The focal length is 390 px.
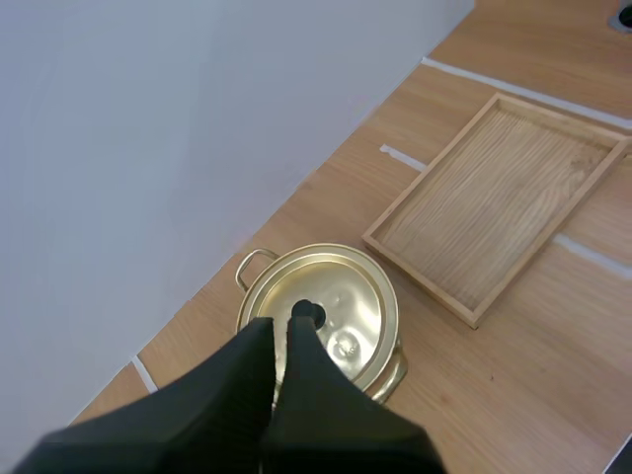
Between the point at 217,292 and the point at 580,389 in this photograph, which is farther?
the point at 217,292

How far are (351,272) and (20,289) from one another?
324 millimetres

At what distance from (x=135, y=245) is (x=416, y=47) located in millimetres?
477

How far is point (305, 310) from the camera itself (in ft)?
1.150

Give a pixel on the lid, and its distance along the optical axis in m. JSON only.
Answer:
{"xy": [341, 301], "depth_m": 0.373}

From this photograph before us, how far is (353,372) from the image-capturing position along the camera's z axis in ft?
1.116

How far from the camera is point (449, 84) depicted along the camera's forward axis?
0.552 meters

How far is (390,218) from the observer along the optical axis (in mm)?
464

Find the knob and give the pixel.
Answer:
(311, 314)

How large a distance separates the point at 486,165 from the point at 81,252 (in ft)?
1.516

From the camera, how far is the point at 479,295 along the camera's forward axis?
393 millimetres

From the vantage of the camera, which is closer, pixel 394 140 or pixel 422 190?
pixel 422 190

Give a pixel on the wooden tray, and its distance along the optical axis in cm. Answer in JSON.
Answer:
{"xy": [499, 197], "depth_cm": 43.6}

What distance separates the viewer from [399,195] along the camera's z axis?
19.46 inches

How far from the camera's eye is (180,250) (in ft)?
1.570

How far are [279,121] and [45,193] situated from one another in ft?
0.846

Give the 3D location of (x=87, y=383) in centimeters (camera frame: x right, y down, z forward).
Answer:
(-30.5, 19.1, 49.2)

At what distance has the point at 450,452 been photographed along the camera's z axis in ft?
1.129

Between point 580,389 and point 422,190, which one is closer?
point 580,389

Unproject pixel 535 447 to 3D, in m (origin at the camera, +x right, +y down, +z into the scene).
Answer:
(0.182, 0.181, 0.324)
